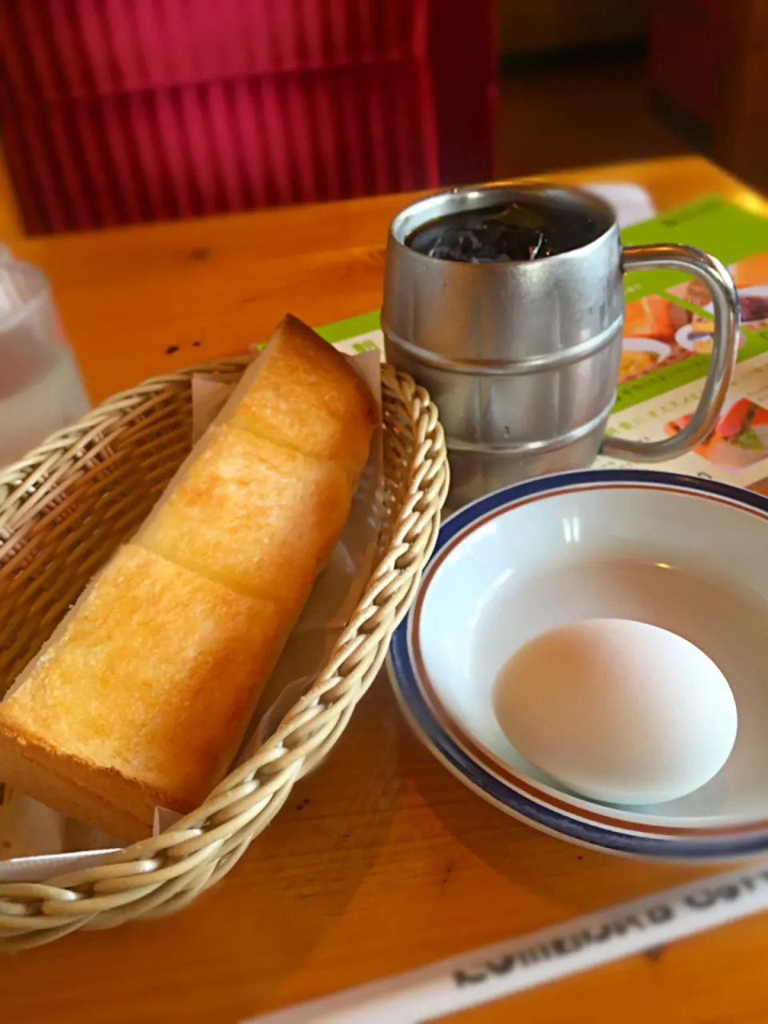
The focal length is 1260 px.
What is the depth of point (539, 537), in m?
0.40
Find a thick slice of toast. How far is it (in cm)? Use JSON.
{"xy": [253, 516], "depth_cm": 38.2}
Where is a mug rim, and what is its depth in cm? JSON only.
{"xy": [502, 190], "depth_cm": 41.7}
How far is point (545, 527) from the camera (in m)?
0.40
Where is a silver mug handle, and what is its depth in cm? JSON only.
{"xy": [719, 348], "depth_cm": 40.2}
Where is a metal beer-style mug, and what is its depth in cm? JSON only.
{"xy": [536, 341], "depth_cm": 37.9}
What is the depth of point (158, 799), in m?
0.32
